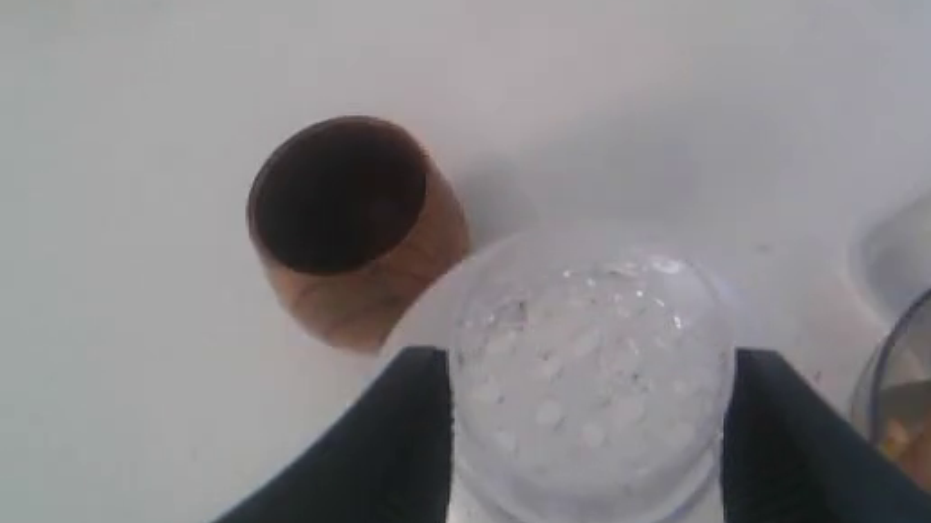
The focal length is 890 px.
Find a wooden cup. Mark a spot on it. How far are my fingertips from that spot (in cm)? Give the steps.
Where the fingertips would meet: at (587, 399), depth ~ 12.0 cm
Wooden cup: at (354, 215), depth ~ 34.8 cm
Forward = object depth - fingertip depth = 34.8 - 12.0 = 22.8 cm
Right of the fingertips ~ -8.8 cm
Down from the fingertips ~ -1.1 cm
Straight-line distance = sqrt(forward**2 + right**2 + down**2) = sqrt(22.8**2 + (-8.8)**2 + (-1.1)**2) = 24.5 cm
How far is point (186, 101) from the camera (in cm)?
45.0
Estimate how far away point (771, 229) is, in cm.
38.3
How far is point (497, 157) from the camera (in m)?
0.41
